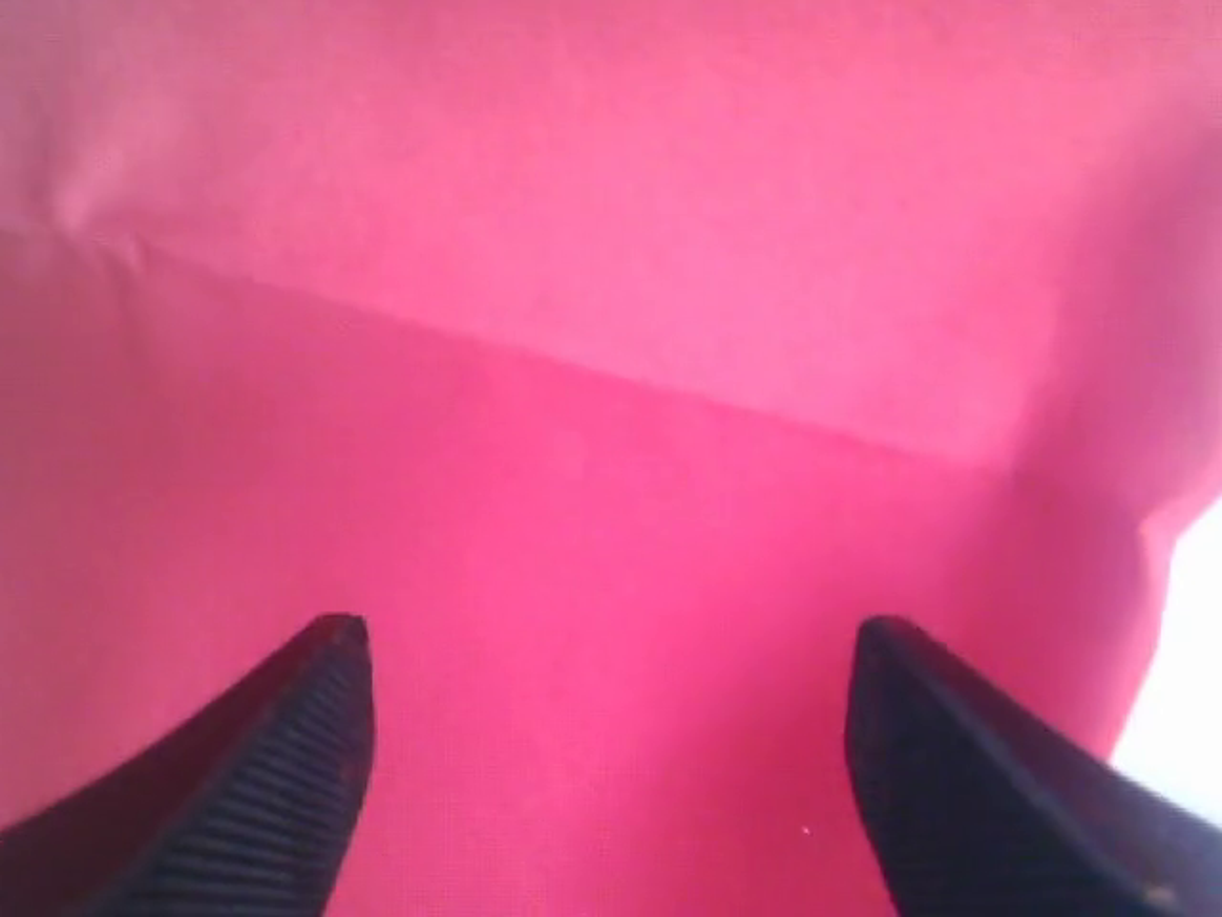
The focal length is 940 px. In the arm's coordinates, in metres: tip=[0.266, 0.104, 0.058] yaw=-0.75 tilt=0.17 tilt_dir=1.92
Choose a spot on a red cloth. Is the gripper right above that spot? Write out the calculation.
Red cloth: pixel (617, 348)
Going straight down, the gripper lands at: (661, 505)
Offset right in the image ≈ -0.010 m
Offset up in the image ≈ 0.031 m
Image right, in the arm's axes = (cos(yaw), sin(yaw)) = (cos(-0.75), sin(-0.75)) = (0.732, -0.682)
Image up, in the arm's axes = (-sin(yaw), cos(yaw)) = (0.682, 0.732)
Move = offset right * image right + offset up * image up = -0.010 * (0.732, -0.682) + 0.031 * (0.682, 0.732) = (0.014, 0.030) m
New position = tip + move = (0.266, 0.104) + (0.014, 0.030) = (0.280, 0.134) m
Distance to move = sqrt(0.014^2 + 0.030^2) = 0.033 m
Lined up (within 0.02 m)? 0.033 >= 0.02, so no
